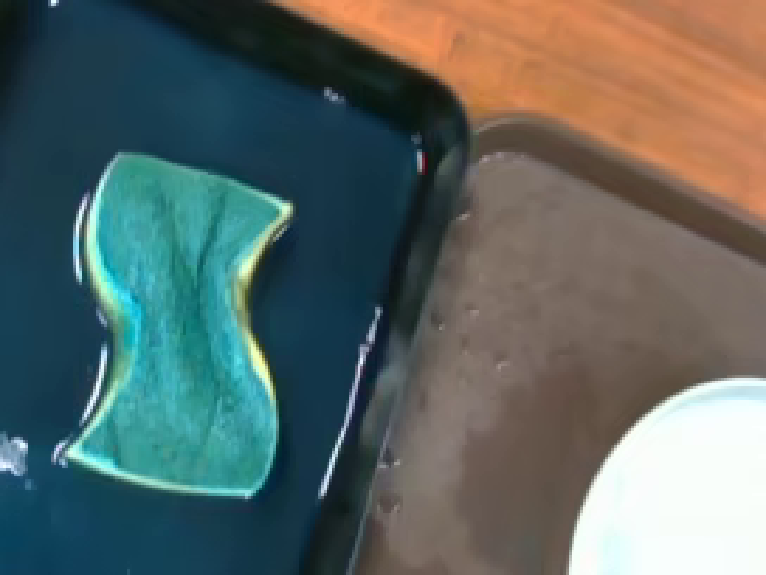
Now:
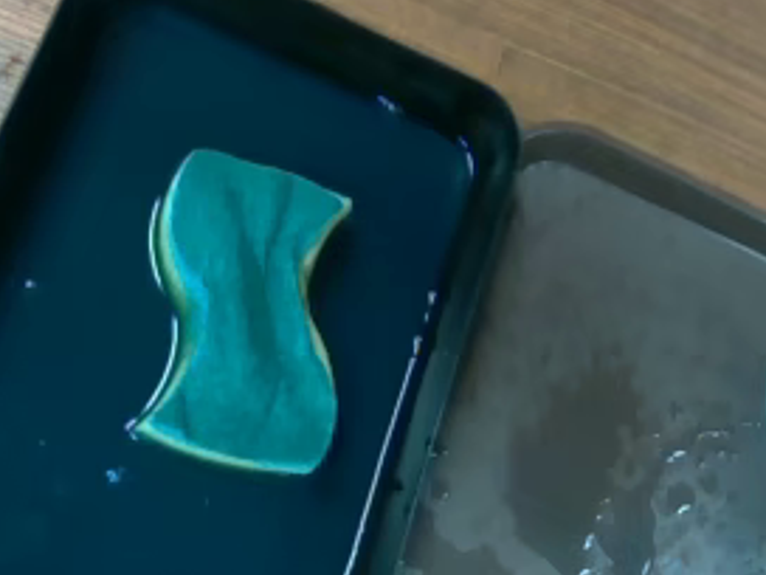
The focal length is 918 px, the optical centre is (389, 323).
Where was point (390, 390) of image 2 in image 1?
[335, 404]
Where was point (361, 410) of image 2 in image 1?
[306, 424]
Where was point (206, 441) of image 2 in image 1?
[139, 467]
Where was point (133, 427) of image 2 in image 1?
[62, 453]
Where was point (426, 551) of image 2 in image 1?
[378, 566]
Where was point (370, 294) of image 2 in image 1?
[314, 300]
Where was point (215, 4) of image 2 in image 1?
out of view
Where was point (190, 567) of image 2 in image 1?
out of view
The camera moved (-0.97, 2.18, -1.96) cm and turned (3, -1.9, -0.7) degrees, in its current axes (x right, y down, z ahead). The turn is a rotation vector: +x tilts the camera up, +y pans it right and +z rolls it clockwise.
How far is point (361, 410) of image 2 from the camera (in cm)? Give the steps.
Same point in image 1: (306, 424)
Lens distortion: small
Corrected for the turn = (306, 424) rotated by (-3, 1.9, 0.7) degrees = (335, 472)
Disparity in y = 472 - 410 = 62 px
Pixels from centre = 472 - 323 = 149 px
Depth = (focal length × move down - pixels from centre × move ahead) / disparity = (918 × 2.18 - 149 × (-1.96)) / 62 = (2001.24 - (-292.04)) / 62 = 2293.28 / 62 = 37.0 cm
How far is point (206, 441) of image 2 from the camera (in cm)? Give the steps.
Same point in image 1: (139, 467)
Lens distortion: small
Corrected for the turn = (139, 467) rotated by (-3, 1.9, 0.7) degrees = (167, 512)
Disparity in y = 512 - 441 = 71 px
Pixels from centre = 512 - 323 = 189 px
Depth = (focal length × move down - pixels from centre × move ahead) / disparity = (918 × 2.18 - 189 × (-1.96)) / 71 = (2001.24 - (-370.44)) / 71 = 2371.68 / 71 = 33.4 cm
